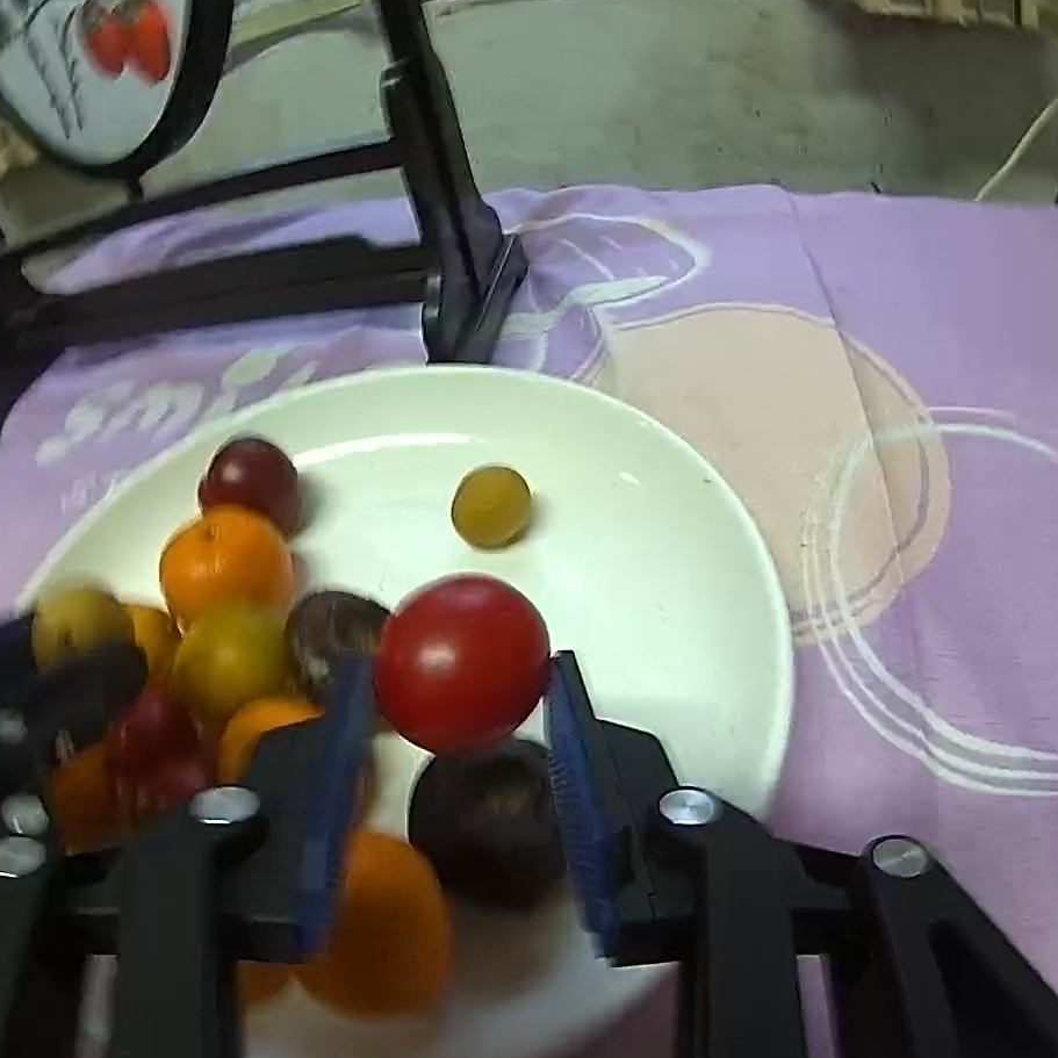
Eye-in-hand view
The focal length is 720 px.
Give me the width of the red tomato at (x=465, y=655), please.
a) 1cm b) 3cm
b) 3cm
Tell me the distance between the camera and the white oval plate at (x=645, y=567).
a) 6cm b) 14cm c) 9cm d) 21cm
d) 21cm
depth of the small speckled yellow fruit at (x=490, y=509)
a) 23cm b) 13cm c) 7cm d) 42cm
a) 23cm
